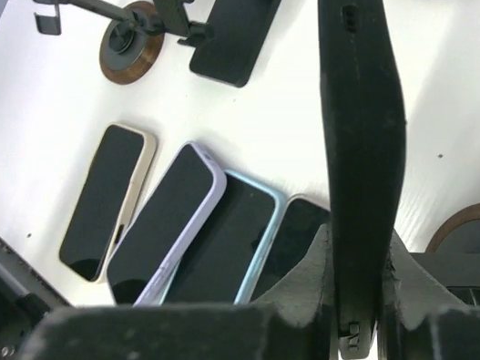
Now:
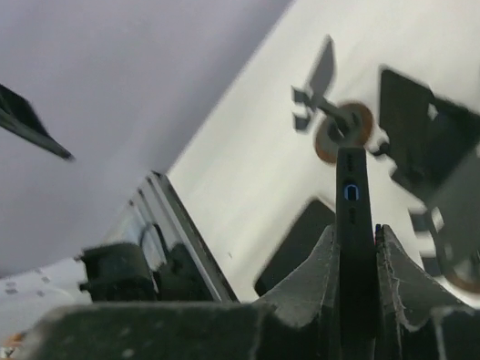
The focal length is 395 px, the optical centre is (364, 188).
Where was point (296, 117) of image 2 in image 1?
[39, 16]
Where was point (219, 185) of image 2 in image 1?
[0, 159]
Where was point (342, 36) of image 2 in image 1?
out of view
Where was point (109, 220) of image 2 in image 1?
out of view
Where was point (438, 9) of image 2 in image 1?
out of view
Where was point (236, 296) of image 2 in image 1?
[45, 281]
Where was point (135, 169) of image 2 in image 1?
out of view
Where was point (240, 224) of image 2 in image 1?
[34, 195]
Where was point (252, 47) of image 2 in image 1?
out of view
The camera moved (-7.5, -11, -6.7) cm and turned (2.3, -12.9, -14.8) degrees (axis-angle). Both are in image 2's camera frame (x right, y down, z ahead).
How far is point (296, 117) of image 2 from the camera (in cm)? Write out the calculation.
Same point in image 1: (39, 16)
Lens distortion: small
With the camera's turn undone = (39, 16) rotated by (-2.3, 12.9, 14.8) degrees = (212, -1)
Parallax in y = -1 − 117 = -118 px
Pixels from centre = -1 − 188 = -189 px
Depth = (focal length × move down − pixels from centre × move ahead) ÷ parallax = (395 × (-11) − (-189) × (-6.7)) ÷ (-118) = (-4345 − 1266.3) ÷ (-118) = -5611.3 ÷ (-118) = 47.6 cm
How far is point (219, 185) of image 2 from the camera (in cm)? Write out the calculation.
Same point in image 1: (0, 159)
Lens distortion: too large to triangulate
Depth by eye ≈ 64.5 cm
